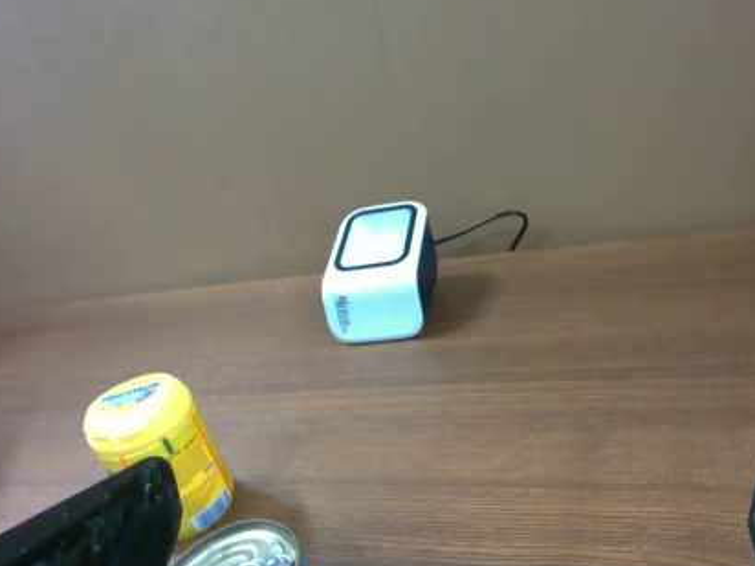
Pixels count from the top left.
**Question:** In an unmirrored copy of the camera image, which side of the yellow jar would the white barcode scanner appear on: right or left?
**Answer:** right

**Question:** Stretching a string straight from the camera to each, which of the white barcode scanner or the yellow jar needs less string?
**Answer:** the yellow jar

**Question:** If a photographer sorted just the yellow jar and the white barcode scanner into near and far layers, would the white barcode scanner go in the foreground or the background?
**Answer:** the background

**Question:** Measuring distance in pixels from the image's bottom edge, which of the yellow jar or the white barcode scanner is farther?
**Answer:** the white barcode scanner

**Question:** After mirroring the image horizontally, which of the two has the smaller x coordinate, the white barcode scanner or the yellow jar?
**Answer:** the white barcode scanner

